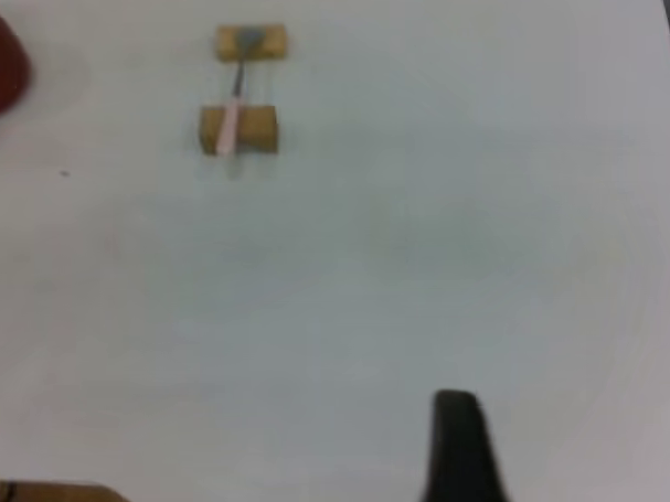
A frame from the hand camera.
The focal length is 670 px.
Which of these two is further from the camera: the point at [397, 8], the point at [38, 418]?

the point at [397, 8]

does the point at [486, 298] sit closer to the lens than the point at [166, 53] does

yes

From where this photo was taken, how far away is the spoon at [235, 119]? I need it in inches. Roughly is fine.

approx. 21 inches

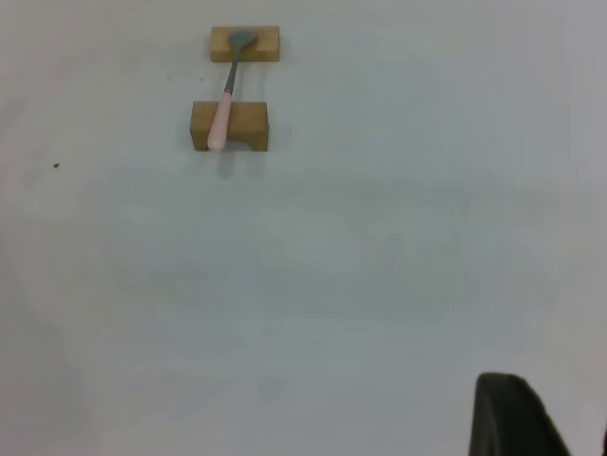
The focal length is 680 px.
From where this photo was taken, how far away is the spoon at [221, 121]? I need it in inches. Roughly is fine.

approx. 21 inches

